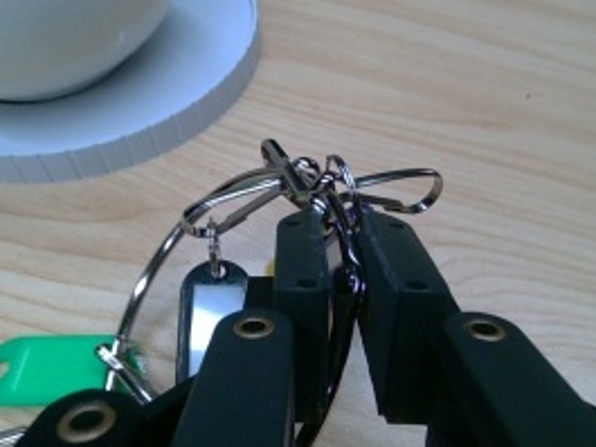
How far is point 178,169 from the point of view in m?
0.190

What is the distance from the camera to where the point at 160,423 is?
0.064 metres

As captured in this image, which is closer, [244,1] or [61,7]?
[61,7]

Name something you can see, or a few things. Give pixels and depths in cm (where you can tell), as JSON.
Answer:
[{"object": "green tag", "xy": [39, 369], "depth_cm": 13.8}, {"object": "silver tag", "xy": [210, 308]}]

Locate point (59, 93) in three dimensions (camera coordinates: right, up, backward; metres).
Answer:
(-0.089, 0.048, -0.183)

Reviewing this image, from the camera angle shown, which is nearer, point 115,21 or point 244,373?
point 244,373

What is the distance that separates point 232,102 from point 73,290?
0.330 ft

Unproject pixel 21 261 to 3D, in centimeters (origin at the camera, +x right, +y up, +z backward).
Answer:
(-9.5, -1.3, -16.6)

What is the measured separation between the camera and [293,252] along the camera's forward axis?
0.295 feet

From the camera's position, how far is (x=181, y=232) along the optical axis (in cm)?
17.1

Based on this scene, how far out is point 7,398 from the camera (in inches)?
5.33

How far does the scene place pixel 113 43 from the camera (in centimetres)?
16.6

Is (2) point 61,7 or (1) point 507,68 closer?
(2) point 61,7

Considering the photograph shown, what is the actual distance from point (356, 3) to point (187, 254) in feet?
0.552

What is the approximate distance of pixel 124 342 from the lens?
0.147 meters

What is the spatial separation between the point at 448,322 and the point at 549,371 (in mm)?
16

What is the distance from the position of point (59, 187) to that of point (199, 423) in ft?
0.514

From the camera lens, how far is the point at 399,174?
0.186 meters
